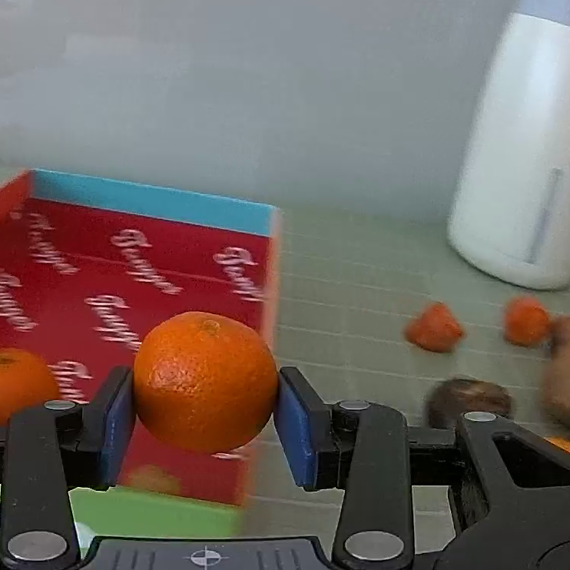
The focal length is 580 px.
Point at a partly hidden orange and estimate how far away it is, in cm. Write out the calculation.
Location: (204, 371)
Endpoints: (133, 365), (274, 400)
Size in the image = sqrt((274 - 133)^2 + (400 - 365)^2) = 145 px
True size ≈ 3.3 cm
Depth = focal length * true size / size in the image = 580 * 3.3 / 145 = 13.2 cm
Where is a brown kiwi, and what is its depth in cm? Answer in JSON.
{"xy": [456, 396], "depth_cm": 24.5}
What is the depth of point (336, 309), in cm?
35.9
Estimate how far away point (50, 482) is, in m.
0.08
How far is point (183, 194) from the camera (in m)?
0.35
